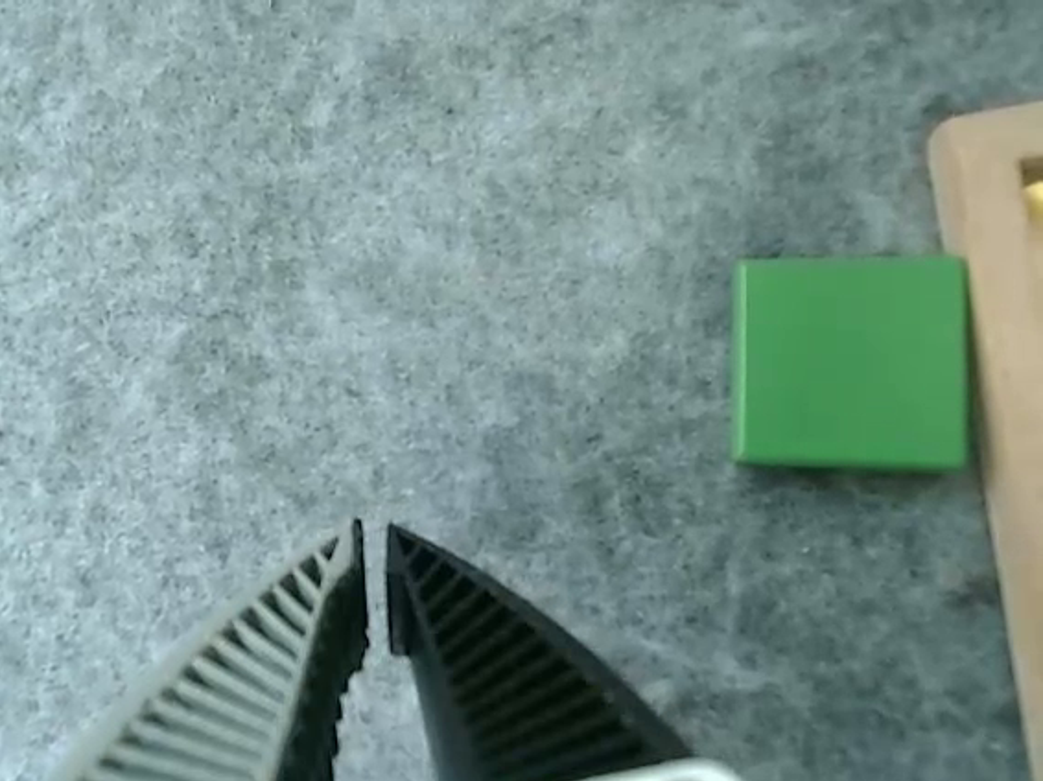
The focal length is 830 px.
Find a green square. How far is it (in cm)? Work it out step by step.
Pixel: (852, 360)
Edges: (853, 258), (853, 466)
Size in pixels = 466 - 258 = 208 px
True size ~ 3.3 cm
Depth = focal length * true size / size in pixels = 830 * 3.3 / 208 = 13.2 cm
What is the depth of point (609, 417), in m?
0.144
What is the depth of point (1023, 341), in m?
0.128
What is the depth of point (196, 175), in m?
0.165
